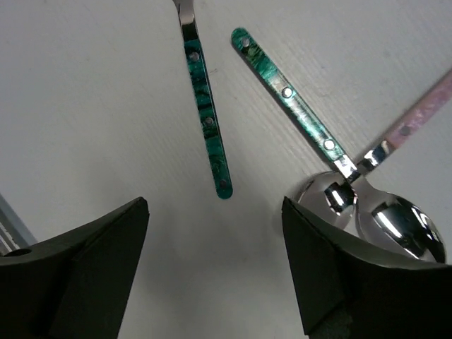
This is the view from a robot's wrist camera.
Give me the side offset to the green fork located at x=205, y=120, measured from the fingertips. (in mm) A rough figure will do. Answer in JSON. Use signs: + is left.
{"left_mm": 9}

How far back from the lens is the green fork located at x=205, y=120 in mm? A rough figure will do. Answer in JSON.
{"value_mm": 201}

